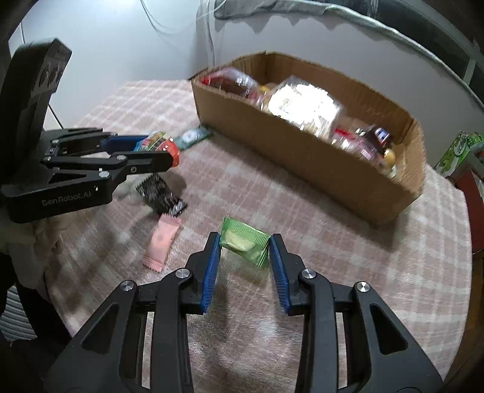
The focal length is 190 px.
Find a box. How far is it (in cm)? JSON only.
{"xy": [350, 180], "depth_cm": 13.2}
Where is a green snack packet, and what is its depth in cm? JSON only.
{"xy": [242, 239], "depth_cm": 11.3}
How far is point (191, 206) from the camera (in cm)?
16.8
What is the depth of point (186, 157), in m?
0.202
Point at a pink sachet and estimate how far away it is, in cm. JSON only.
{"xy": [153, 259], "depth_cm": 13.5}
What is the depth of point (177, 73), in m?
0.554
